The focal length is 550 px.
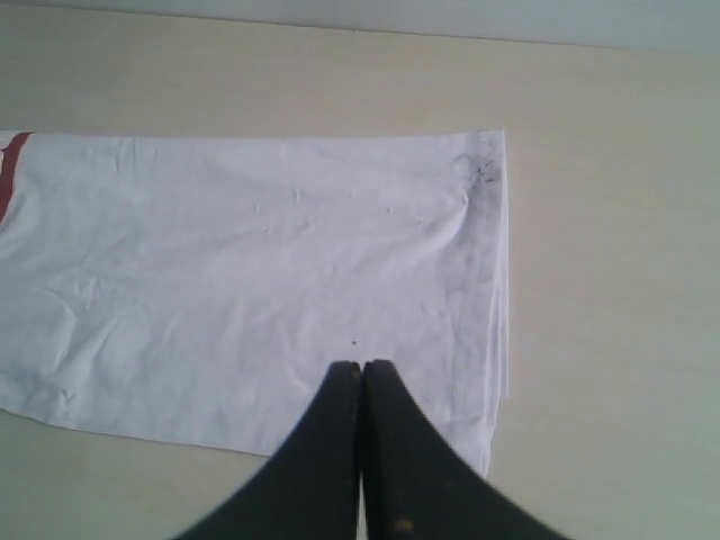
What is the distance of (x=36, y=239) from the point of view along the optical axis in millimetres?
464

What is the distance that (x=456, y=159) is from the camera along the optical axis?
17.91 inches

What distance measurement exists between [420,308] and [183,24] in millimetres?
405

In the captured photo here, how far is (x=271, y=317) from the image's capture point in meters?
0.41

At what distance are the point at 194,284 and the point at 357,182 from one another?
15.2 centimetres

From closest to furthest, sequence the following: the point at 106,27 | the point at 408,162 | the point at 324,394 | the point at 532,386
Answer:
the point at 324,394
the point at 532,386
the point at 408,162
the point at 106,27

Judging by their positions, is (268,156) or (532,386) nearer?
(532,386)

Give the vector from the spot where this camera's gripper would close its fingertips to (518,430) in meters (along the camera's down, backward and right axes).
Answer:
(0.079, -0.229, 0.098)

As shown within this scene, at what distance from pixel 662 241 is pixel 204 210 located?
0.35m

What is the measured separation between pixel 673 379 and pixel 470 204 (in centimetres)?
18.0

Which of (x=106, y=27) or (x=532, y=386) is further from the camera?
(x=106, y=27)

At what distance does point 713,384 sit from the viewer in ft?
1.14

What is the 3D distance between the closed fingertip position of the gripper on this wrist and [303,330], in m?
0.28

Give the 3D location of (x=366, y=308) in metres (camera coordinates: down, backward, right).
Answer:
(0.043, -0.399, 0.006)

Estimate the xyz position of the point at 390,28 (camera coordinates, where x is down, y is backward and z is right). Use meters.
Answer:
(-0.212, -0.534, 0.031)

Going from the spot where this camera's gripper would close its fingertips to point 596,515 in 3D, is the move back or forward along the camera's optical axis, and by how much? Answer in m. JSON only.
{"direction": "forward", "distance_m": 0.203}

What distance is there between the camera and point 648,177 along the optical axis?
0.42 m

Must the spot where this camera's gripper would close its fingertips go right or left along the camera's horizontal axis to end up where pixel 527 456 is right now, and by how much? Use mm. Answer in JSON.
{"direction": "right", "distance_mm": 102}

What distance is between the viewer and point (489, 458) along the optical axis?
0.34 m

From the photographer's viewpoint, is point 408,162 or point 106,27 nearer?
point 408,162

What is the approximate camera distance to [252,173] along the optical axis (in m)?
0.47

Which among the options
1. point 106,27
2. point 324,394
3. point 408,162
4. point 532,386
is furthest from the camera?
point 106,27

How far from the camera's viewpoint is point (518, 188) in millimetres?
435

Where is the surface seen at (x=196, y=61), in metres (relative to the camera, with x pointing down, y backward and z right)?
(-0.187, -0.554, -0.161)

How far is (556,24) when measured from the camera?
0.48 meters

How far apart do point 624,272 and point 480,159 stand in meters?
0.14

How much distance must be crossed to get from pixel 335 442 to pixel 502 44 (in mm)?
498
